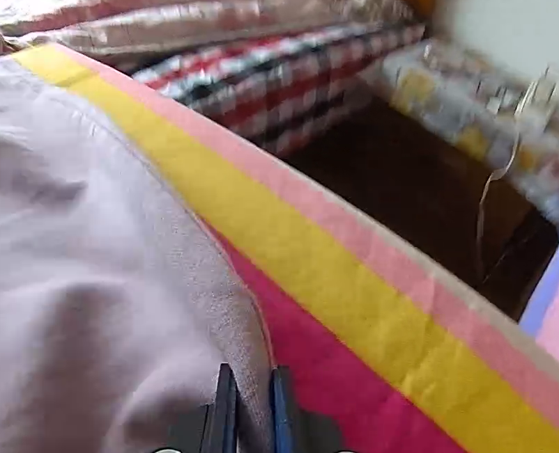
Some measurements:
The checked blanket near (280, 84) lies at roughly 76.4 cm from the camera.
Between the spot at pixel (44, 120) and the spot at pixel (137, 368), the object deeper in the scene is the spot at pixel (44, 120).
The z-distance from the camera to the striped bed cover near (385, 314) is 18.5 cm.
The depth at the spot at pixel (262, 252) is 20.3 cm.
